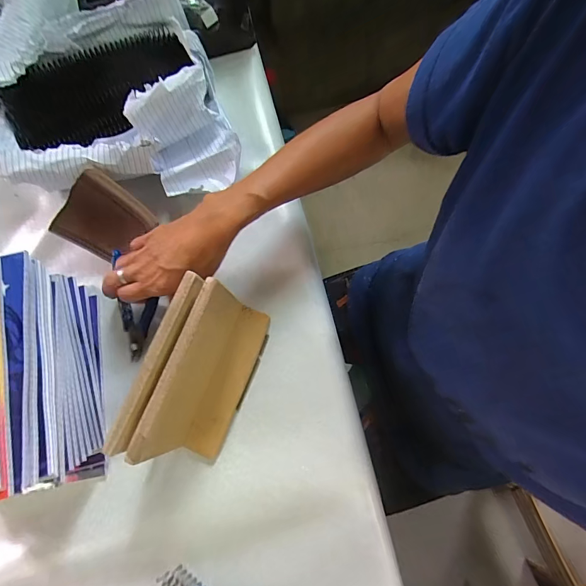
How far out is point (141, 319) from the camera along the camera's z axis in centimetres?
40.6

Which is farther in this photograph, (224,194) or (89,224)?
(89,224)

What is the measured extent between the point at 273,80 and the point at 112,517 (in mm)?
1372

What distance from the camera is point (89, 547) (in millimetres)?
351

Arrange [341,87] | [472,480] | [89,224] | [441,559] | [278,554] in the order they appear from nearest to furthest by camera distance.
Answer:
1. [278,554]
2. [89,224]
3. [472,480]
4. [441,559]
5. [341,87]

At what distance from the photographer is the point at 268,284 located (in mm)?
420

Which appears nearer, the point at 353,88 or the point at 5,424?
the point at 5,424

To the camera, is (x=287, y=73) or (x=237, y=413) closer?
(x=237, y=413)

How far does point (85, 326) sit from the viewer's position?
0.41 metres

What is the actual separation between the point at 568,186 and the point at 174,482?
1.326ft

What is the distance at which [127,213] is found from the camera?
1.320 ft

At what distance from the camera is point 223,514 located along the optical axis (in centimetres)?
35.2

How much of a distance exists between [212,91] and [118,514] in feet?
1.61

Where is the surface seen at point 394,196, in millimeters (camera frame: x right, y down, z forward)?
(351, -337, 1239)

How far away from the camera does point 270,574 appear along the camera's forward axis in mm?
337

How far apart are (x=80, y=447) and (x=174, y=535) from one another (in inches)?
4.94

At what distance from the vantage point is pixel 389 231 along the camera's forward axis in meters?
1.31

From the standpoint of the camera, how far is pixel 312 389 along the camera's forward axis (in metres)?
0.39

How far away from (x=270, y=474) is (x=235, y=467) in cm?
3.7

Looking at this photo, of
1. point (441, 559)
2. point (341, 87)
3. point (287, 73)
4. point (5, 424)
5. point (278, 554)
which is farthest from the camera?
point (341, 87)

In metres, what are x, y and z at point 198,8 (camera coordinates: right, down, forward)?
(-0.118, -0.357, 0.447)

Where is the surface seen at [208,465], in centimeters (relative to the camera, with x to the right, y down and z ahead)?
(-8.6, 17.7, 36.7)

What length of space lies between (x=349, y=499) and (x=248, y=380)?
155 millimetres
